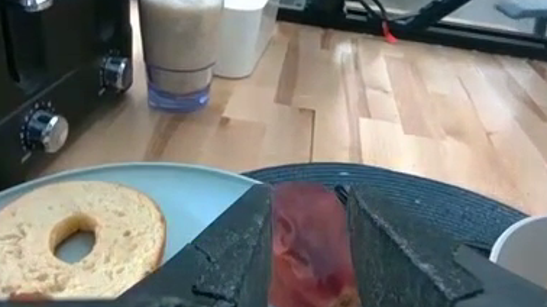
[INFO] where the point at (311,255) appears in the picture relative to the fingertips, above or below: below
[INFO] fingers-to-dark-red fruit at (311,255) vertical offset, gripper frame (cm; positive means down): 7.7
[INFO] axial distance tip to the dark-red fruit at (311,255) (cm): 8.7
